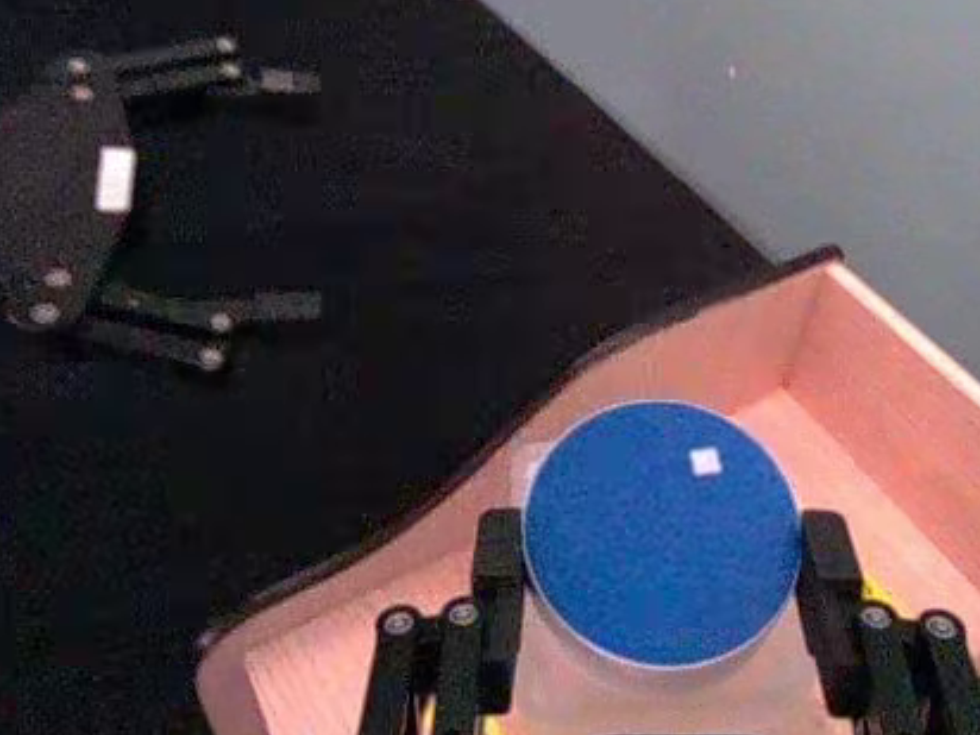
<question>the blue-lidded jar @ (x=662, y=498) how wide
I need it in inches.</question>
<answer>It measures about 1.7 in.</answer>
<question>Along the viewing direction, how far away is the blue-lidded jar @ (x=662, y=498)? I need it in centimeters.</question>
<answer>That's 15.6 cm.</answer>
